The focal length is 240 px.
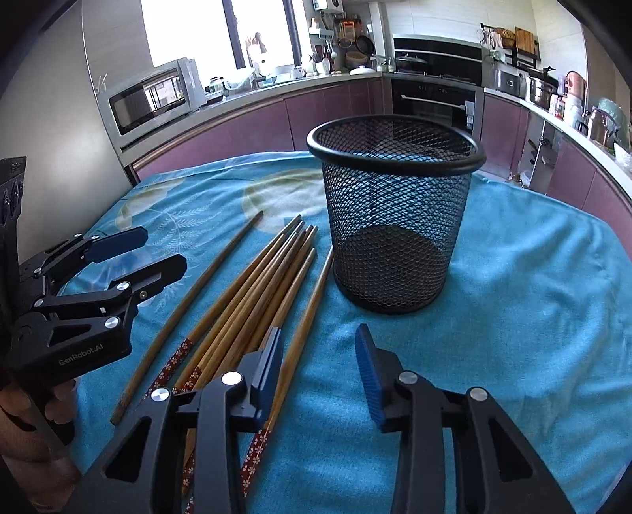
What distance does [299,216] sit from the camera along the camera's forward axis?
0.729 ft

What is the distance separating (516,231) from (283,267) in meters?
0.222

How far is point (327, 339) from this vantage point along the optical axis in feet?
0.459

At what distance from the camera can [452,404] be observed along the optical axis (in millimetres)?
65

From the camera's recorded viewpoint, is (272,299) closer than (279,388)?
No

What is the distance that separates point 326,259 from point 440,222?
0.098 metres

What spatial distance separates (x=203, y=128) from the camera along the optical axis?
64.2cm

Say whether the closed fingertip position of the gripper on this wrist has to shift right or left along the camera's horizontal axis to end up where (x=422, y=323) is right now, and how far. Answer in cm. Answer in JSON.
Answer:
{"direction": "right", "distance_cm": 6.3}

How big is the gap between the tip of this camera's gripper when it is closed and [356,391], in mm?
35

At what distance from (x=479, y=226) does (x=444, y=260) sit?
107mm

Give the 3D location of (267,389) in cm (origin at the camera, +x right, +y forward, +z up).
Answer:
(-1.8, 8.0, -4.2)

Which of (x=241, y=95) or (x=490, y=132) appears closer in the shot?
(x=241, y=95)

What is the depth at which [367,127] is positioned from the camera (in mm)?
132

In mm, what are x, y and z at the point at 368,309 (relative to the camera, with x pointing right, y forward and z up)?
(32, 149, -23)

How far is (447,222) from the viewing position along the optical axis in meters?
0.099

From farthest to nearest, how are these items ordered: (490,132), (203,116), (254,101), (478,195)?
(490,132)
(254,101)
(203,116)
(478,195)

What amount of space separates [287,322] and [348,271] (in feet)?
0.164

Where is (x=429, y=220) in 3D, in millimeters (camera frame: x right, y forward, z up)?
(49, 96, 23)

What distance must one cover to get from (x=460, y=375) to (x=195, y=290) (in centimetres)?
19.6

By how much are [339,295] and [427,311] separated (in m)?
0.059

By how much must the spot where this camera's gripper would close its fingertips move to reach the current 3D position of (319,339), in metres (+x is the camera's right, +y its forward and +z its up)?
(0.000, 0.011, -0.003)

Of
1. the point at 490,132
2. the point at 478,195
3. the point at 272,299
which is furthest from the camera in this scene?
the point at 490,132

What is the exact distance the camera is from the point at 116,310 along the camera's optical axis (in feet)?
0.286

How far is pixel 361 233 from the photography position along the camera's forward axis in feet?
0.370

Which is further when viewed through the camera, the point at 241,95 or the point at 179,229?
the point at 241,95

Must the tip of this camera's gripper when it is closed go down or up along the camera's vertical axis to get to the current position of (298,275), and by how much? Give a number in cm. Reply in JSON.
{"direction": "up", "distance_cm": 3.5}

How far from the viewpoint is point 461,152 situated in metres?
0.105
